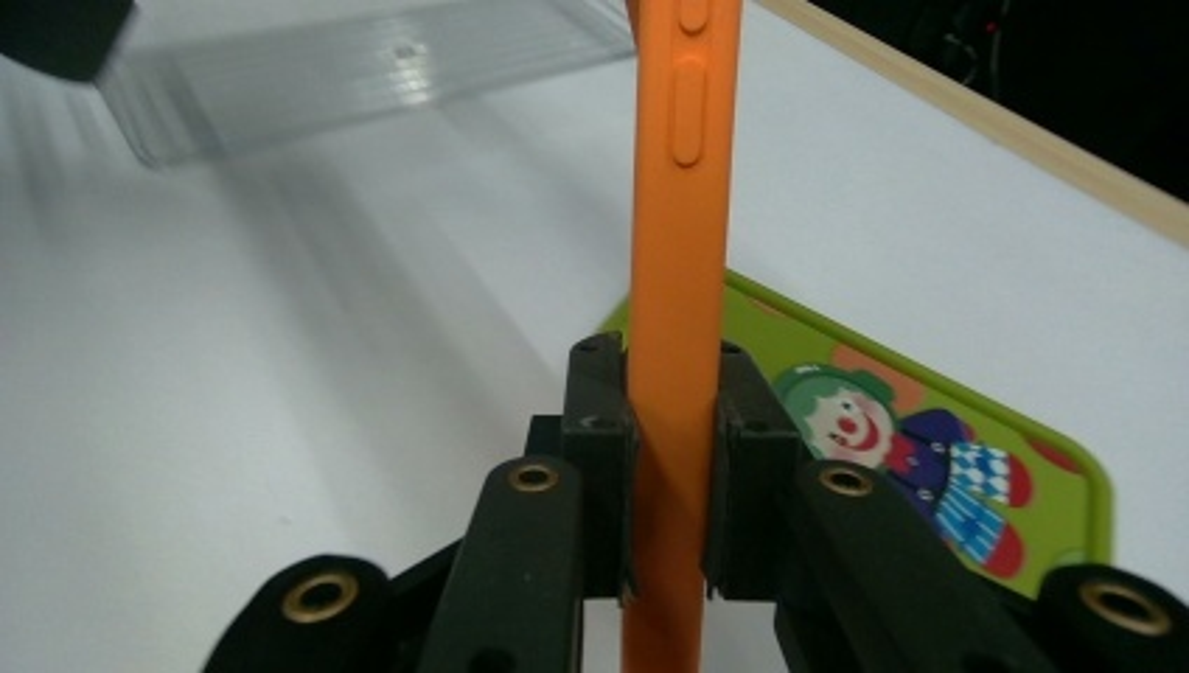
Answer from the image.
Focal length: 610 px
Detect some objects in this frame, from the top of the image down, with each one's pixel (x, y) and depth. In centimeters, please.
clear plastic tray: [172, 105]; 26.0 cm
green clown picture board: [1013, 497]; 17.0 cm

